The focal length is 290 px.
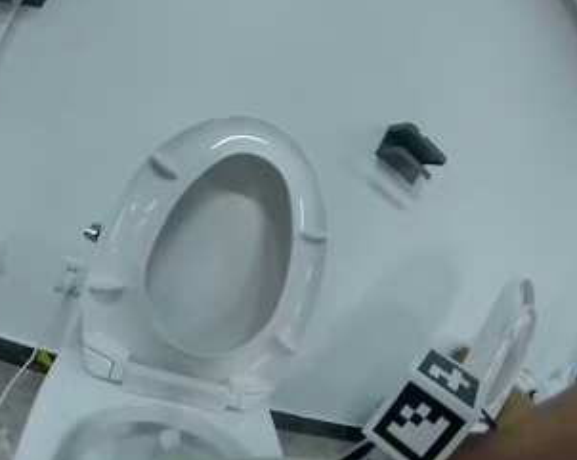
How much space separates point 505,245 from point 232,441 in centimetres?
136.2

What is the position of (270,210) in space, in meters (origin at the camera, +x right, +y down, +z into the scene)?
(-0.030, -0.032, 0.498)

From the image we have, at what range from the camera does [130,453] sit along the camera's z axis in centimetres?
33.1

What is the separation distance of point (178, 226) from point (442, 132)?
3.023 ft

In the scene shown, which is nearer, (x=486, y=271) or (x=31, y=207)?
(x=31, y=207)

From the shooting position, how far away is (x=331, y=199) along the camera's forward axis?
0.872 m

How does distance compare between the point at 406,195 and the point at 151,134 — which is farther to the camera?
the point at 406,195

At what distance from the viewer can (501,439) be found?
0.161 metres

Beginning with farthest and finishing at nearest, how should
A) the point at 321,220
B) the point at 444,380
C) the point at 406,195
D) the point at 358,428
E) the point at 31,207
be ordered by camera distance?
1. the point at 358,428
2. the point at 406,195
3. the point at 31,207
4. the point at 321,220
5. the point at 444,380

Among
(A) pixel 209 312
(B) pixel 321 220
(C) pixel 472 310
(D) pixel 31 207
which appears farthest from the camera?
(C) pixel 472 310

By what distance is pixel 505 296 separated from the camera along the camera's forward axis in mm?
820

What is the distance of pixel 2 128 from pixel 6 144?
4.2cm

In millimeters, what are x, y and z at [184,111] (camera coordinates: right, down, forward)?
(-243, -303, 705)

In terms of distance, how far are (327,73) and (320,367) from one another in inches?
36.57

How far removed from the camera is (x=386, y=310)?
1.012 meters

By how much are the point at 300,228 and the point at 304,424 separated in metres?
0.920

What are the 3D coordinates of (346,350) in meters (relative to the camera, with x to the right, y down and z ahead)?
(0.223, 0.423, 0.984)

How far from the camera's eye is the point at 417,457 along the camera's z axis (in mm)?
162

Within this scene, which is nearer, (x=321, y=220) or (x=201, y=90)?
(x=321, y=220)

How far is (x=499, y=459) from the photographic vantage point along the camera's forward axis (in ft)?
0.492

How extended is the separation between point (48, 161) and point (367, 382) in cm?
130.4

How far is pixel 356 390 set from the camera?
40.95 inches

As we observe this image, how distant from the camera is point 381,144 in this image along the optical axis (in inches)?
35.32
